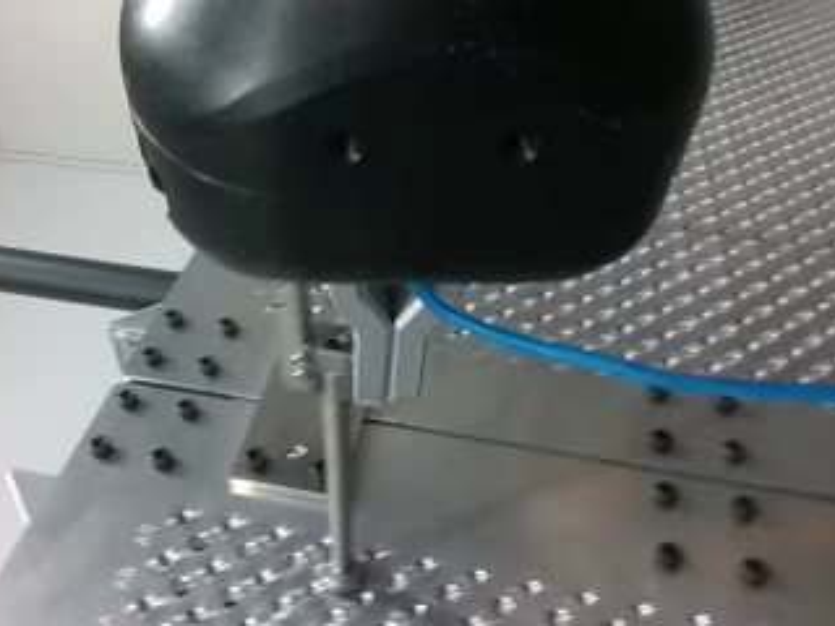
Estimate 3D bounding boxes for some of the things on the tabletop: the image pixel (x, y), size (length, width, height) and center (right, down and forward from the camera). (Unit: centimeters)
metal rod: [335, 389], [0.9, 0.7, 11.2], [-2.6, 6.3, 26.8] cm

